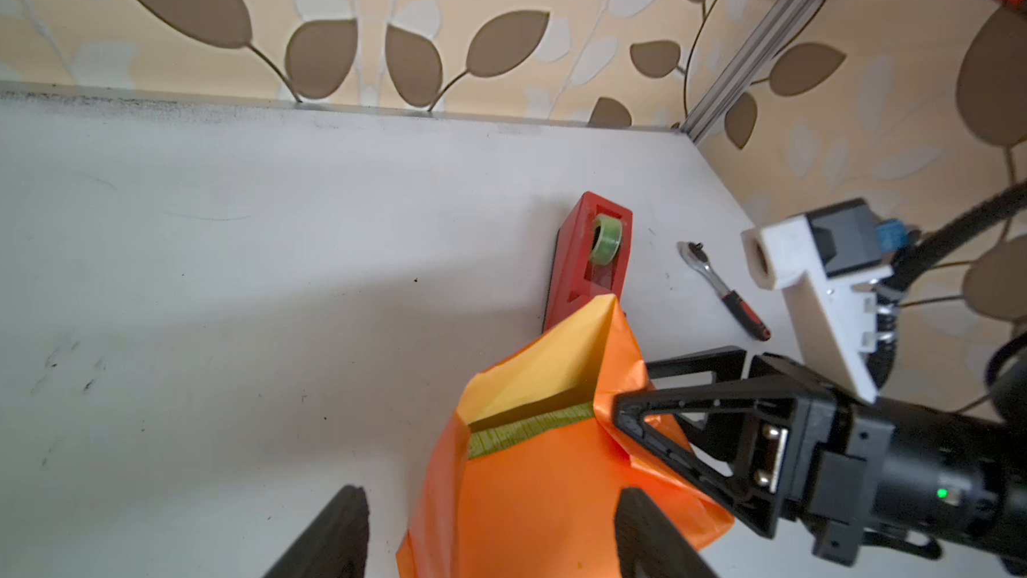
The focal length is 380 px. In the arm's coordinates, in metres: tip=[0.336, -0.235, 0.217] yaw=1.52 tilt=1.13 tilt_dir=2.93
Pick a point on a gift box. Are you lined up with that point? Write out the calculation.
Gift box: at (527, 433)
Where the gripper would land if it went straight down: (387, 568)
Gap right in the image ≈ 0.052 m
Gap up in the image ≈ 0.050 m
Image right, in the arm's axes = (cos(yaw), sin(yaw)) = (cos(1.52), sin(1.52)) = (0.051, 0.999)
Image up, in the arm's axes = (-sin(yaw), cos(yaw)) = (-0.999, 0.051)
Move = gap right × image right + gap up × image up = 0.052 × (0.051, 0.999) + 0.050 × (-0.999, 0.051) = (-0.047, 0.054) m
New position = tip + move = (0.336, -0.235) + (-0.047, 0.054) = (0.289, -0.181) m
Length of the move = √((-0.047)² + 0.054²) = 0.072 m
Lined up (within 0.02 m)? 0.072 ≥ 0.02, so no
